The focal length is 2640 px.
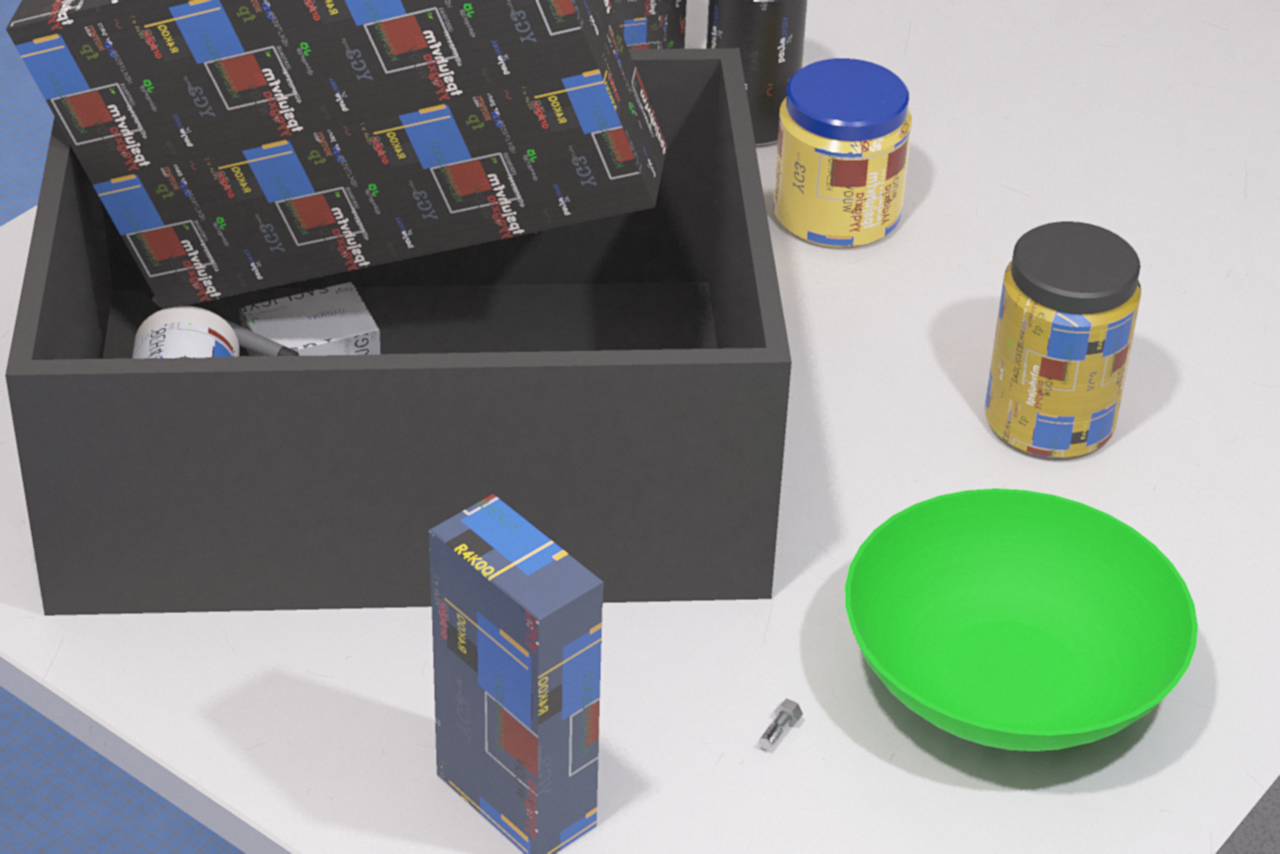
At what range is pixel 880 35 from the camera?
6.316 feet

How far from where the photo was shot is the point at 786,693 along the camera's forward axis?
55.80 inches

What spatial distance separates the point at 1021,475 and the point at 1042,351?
83 millimetres

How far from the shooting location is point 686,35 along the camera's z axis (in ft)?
6.291

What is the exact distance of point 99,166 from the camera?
149.0 cm

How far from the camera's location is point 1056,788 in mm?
1371

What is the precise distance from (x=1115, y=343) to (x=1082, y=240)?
63 millimetres

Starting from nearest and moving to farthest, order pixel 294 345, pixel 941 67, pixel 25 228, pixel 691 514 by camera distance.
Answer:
pixel 691 514 → pixel 294 345 → pixel 25 228 → pixel 941 67

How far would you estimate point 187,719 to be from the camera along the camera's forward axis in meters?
1.390

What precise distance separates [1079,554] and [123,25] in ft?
1.957

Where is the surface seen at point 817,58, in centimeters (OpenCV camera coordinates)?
(12.7, -26.5, 189.9)

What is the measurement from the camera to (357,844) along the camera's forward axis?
4.359 feet

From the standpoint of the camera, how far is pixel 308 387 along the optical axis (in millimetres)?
1353

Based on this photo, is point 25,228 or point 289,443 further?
point 25,228

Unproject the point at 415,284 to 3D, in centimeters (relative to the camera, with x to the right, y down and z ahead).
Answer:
(-14.2, -9.0, 167.5)

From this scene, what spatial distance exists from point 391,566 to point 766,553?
0.672 feet
